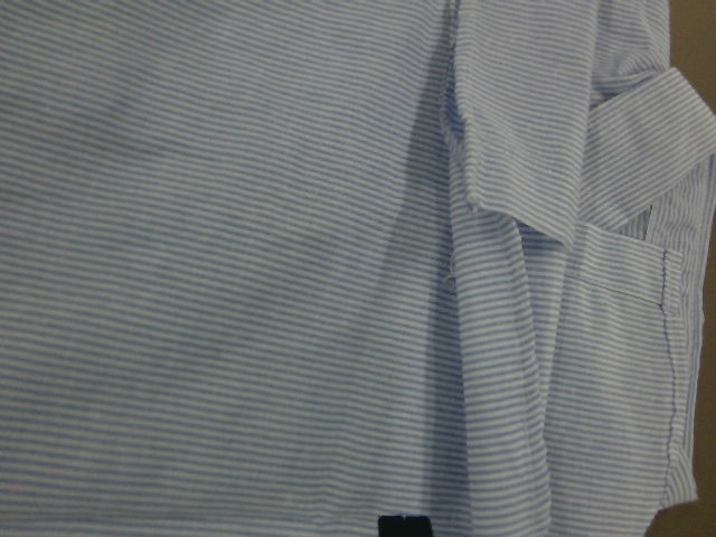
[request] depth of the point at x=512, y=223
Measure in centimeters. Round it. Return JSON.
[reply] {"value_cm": 19}
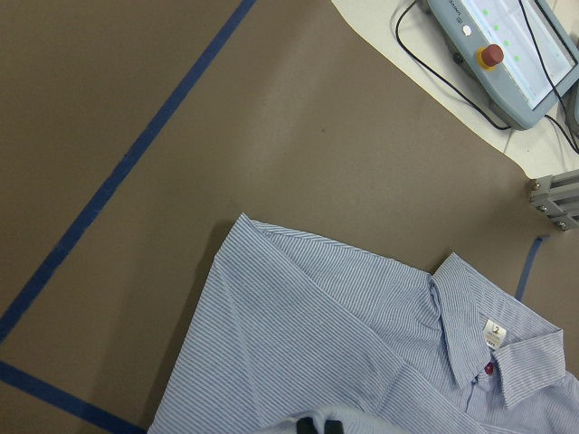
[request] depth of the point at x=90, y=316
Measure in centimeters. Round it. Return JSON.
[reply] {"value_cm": 29}
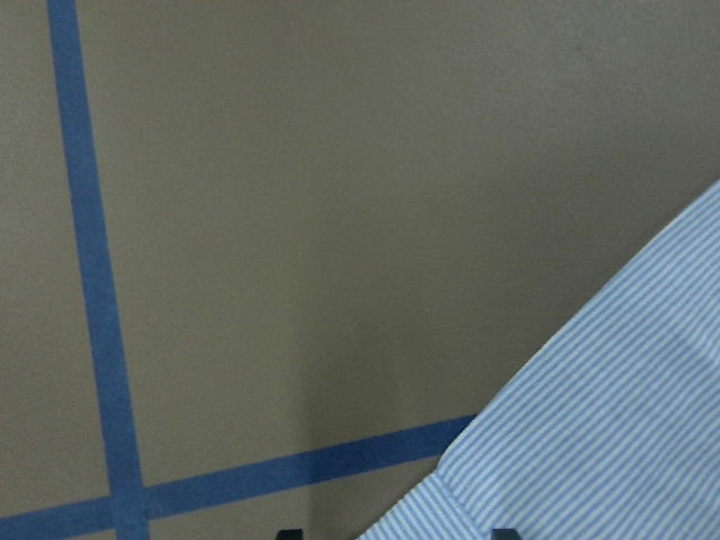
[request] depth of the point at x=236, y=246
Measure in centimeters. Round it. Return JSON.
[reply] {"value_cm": 18}
